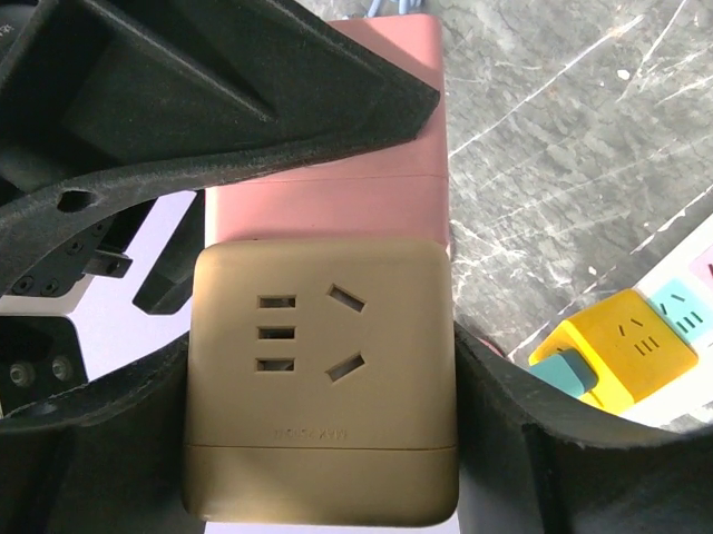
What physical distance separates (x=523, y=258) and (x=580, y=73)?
0.540 feet

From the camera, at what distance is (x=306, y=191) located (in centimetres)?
11.3

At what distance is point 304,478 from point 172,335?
0.709 m

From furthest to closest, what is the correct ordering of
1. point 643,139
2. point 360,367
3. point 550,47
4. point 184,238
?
point 550,47, point 643,139, point 184,238, point 360,367

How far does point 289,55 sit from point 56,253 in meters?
0.097

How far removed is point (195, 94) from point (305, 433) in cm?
7.9

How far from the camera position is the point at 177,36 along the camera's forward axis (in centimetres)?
11.1

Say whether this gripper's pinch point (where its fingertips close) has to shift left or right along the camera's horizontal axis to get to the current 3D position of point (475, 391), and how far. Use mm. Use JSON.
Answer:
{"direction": "right", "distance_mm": 29}

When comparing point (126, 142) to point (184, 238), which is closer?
point (126, 142)

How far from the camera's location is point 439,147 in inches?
4.40

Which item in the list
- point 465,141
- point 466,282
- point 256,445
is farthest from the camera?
point 466,282

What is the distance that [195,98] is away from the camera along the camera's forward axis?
4.36 inches

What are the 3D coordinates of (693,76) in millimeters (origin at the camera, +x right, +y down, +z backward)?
(185, -105, -261)

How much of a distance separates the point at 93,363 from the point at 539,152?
2.160 ft

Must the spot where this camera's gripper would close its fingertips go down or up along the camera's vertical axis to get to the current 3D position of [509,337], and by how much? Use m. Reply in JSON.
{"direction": "down", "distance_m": 0.053}

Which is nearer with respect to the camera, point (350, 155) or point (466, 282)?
point (350, 155)

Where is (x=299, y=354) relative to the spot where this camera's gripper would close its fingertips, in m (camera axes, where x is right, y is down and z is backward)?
(-0.006, -0.001, 0.054)

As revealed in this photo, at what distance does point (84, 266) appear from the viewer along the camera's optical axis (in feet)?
0.537

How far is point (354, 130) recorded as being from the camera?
108mm

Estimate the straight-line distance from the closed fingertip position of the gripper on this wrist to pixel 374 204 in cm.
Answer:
5.2

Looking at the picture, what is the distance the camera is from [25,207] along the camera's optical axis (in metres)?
0.102

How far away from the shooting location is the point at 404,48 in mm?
118

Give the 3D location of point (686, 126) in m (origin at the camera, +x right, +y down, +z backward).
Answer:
(0.189, -0.081, -0.272)

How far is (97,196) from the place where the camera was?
109 mm

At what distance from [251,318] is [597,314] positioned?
256mm

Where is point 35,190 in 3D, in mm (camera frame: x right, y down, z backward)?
(-72, -17, -107)

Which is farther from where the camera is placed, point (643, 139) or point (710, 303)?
point (643, 139)
